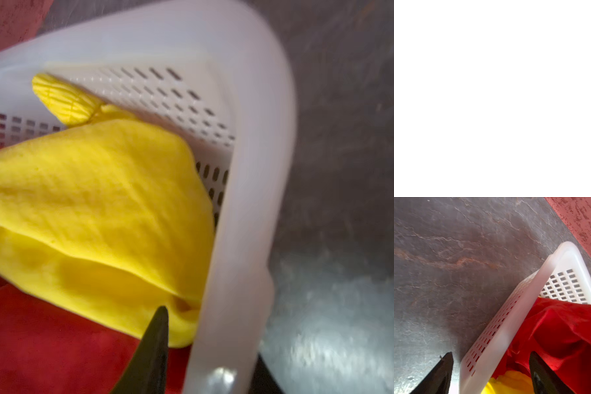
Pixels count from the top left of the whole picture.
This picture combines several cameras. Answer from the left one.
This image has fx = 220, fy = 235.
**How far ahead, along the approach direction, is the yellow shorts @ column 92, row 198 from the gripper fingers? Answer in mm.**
Looks like 51 millimeters.

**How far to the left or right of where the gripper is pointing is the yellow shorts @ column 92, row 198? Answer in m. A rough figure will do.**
0.06 meters to the left.

